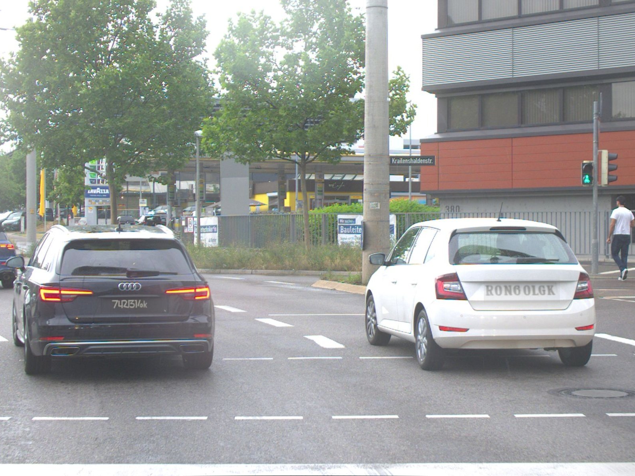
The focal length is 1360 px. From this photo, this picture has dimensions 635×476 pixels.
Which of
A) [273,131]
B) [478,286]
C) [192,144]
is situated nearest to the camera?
[478,286]

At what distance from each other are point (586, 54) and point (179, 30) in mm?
14149

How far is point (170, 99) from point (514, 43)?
43.1 ft

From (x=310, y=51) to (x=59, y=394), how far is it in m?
27.2

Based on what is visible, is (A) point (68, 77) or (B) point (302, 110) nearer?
(B) point (302, 110)

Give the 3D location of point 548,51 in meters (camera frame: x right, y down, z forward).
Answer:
(8.22, -6.61, 48.57)

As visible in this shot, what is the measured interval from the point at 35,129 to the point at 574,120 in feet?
62.7

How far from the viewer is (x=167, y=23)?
45456 mm

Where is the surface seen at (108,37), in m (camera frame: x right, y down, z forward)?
(-6.61, -6.31, 42.96)

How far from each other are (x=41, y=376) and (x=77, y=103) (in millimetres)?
31764

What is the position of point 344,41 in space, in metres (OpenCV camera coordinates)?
(0.73, -5.25, 36.44)

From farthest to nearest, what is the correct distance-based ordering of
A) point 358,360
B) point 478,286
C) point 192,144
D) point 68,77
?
point 192,144, point 68,77, point 358,360, point 478,286

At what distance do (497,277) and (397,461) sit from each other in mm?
4135

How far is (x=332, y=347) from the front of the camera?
50.3 feet

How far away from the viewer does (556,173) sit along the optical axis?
48251 millimetres

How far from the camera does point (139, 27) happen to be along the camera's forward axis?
149 feet

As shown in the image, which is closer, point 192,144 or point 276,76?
point 276,76

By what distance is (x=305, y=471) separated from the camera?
807 centimetres

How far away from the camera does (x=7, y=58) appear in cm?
4530

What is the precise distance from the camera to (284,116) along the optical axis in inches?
1479

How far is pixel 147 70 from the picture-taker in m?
42.7

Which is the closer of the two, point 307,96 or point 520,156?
point 307,96

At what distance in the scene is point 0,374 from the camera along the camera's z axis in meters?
13.0
